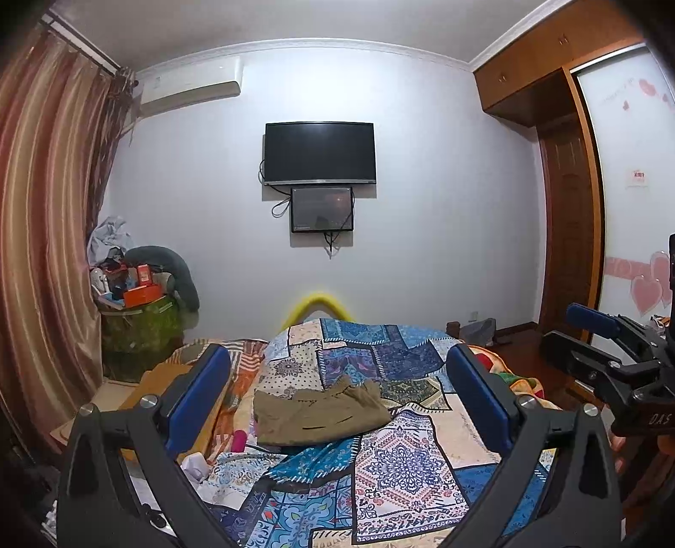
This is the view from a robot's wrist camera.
Compared with point (477, 417), point (277, 56) is farther from the lens by 4.4 ft.
Point (459, 308) and point (477, 417) are 6.7 ft apart.
Of the two, point (198, 292) and point (459, 308), the one nearest the camera is point (198, 292).
The depth of point (283, 92) is 4.9 ft.
A string stretched from point (283, 92) to point (198, 292) would measure 5.0 ft.
